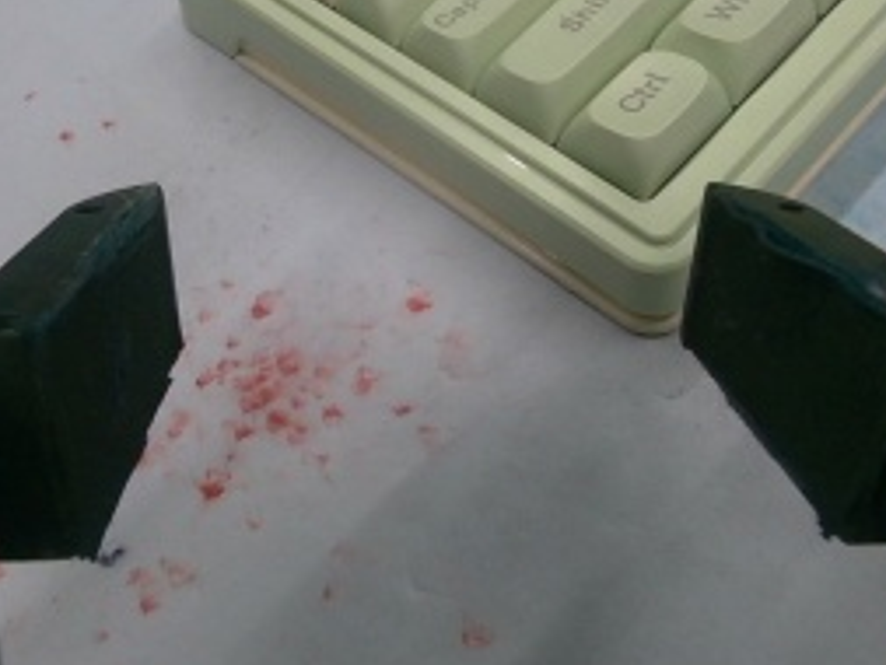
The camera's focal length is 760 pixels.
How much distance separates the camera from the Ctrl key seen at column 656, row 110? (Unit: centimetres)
11.7
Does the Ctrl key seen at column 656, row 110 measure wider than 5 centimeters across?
Nope.
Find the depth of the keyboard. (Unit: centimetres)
12.6
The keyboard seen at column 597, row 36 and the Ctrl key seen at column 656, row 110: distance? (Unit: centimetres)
1.8
